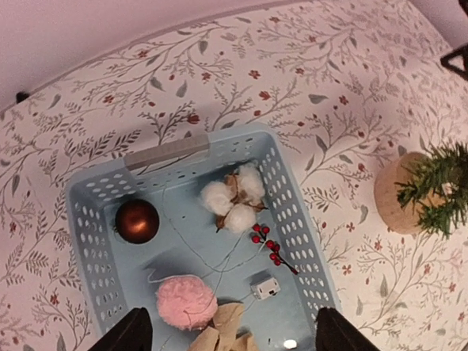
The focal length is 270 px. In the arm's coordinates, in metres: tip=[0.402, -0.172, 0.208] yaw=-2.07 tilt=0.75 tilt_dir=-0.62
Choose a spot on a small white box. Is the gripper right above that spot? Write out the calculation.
Small white box: at (268, 288)
Going straight down, the gripper lands at: (213, 286)
Gap right in the image ≈ 0.057 m
Gap up in the image ≈ -0.003 m
Image right, in the arm's axes = (cos(yaw), sin(yaw)) = (cos(-2.07), sin(-2.07)) = (-0.479, -0.878)
Image up, in the arm's axes = (-sin(yaw), cos(yaw)) = (0.878, -0.479)
Move = gap right × image right + gap up × image up = 0.057 × (-0.479, -0.878) + (-0.003) × (0.878, -0.479) = (-0.030, -0.049) m
Goal = tip + move = (0.402, -0.172) + (-0.030, -0.049) = (0.372, -0.221) m
Length of the move = √((-0.030)² + (-0.049)²) = 0.057 m
Lined up (within 0.02 m)? 0.057 ≥ 0.02, so no
